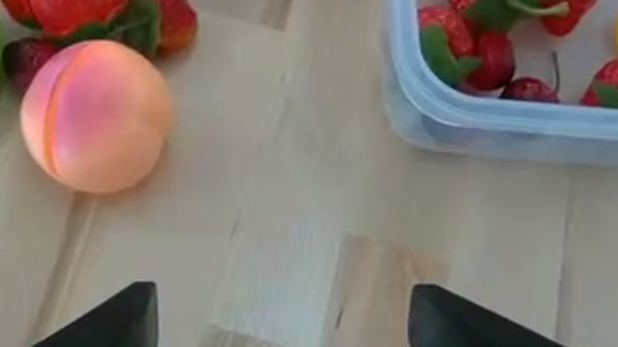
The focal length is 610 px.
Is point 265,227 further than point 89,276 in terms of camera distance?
Yes

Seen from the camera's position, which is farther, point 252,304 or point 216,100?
point 216,100

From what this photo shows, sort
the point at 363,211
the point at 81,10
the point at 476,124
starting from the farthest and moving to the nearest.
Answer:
1. the point at 363,211
2. the point at 81,10
3. the point at 476,124

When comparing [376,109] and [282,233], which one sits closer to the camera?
[282,233]

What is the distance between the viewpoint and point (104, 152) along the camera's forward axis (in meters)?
0.198

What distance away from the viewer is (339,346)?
0.739 feet

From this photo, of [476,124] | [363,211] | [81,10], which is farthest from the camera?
[363,211]

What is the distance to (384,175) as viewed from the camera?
0.253m

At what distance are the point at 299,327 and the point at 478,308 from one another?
13.5cm

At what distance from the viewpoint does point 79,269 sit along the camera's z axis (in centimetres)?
21.5

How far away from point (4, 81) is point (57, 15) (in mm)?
40

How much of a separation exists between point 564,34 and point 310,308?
173mm

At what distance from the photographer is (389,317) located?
23.3cm

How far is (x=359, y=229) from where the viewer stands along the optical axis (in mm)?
242

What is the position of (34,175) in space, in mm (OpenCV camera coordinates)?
(-106, 1, 223)

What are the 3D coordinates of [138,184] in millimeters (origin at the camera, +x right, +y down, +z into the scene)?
(-67, 4, 231)

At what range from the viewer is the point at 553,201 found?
10.38 inches

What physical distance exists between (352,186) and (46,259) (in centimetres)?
12.2

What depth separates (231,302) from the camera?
0.222 metres

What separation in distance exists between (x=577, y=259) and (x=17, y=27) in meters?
0.243

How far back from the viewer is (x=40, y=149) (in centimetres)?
19.5

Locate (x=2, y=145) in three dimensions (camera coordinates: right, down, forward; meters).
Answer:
(-0.120, -0.011, 0.225)
